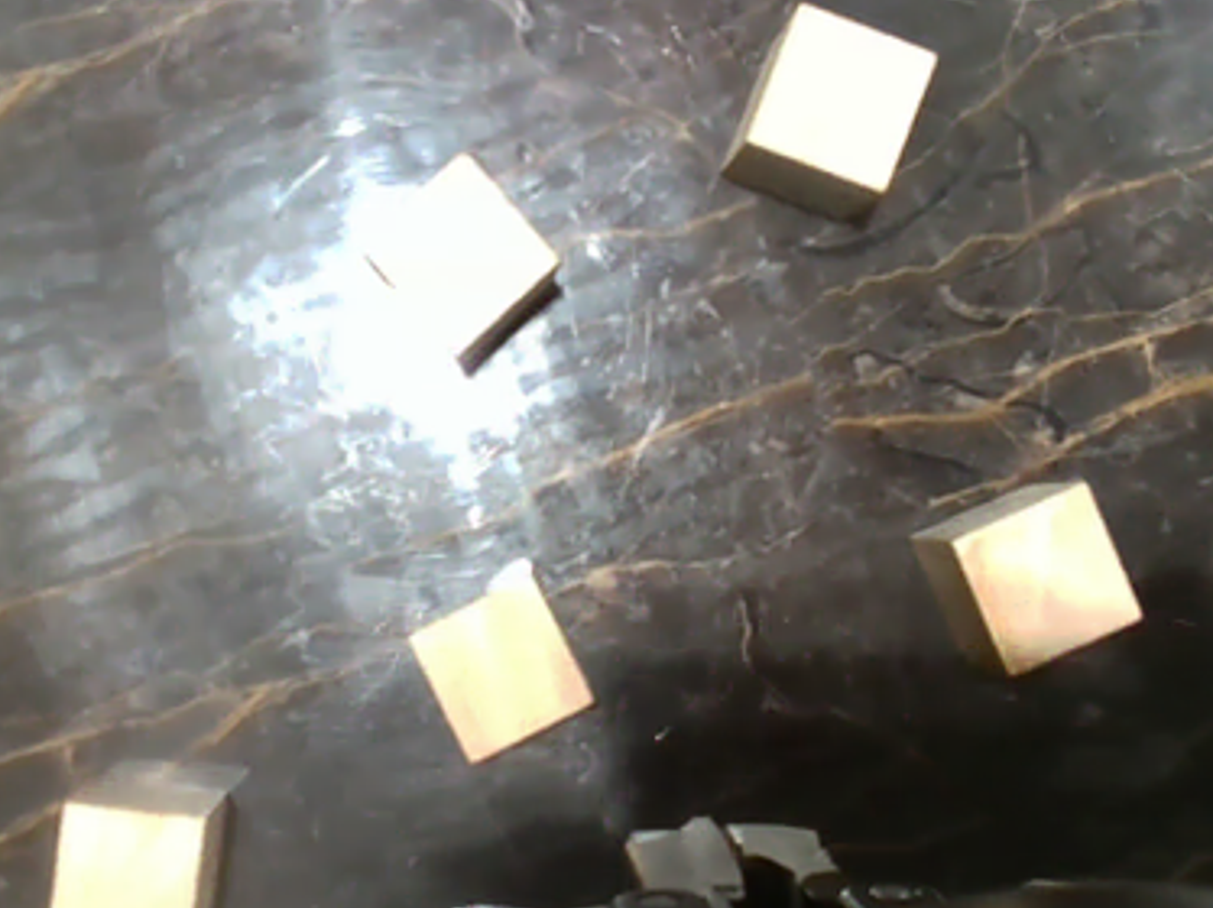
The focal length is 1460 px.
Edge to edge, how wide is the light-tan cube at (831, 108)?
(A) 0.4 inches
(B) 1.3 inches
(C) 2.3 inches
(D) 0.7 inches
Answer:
B
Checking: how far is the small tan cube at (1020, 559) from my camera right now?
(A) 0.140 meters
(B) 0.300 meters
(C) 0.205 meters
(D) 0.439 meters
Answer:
B
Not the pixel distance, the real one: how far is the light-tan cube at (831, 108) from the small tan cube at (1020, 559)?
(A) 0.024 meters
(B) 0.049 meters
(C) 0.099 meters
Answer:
C
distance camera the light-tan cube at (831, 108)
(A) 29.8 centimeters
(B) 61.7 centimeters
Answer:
A
